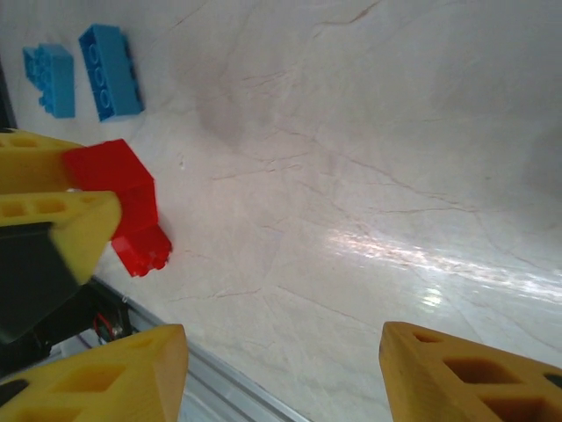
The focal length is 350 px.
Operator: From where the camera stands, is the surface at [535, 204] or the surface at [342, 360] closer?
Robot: the surface at [535, 204]
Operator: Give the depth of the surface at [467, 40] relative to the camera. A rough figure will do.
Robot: around 5 inches
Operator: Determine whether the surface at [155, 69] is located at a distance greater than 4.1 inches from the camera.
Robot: yes
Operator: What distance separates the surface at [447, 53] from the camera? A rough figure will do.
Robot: around 5 inches
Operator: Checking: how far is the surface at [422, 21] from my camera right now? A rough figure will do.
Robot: around 5 inches
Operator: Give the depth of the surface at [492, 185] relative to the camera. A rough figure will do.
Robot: around 5 inches
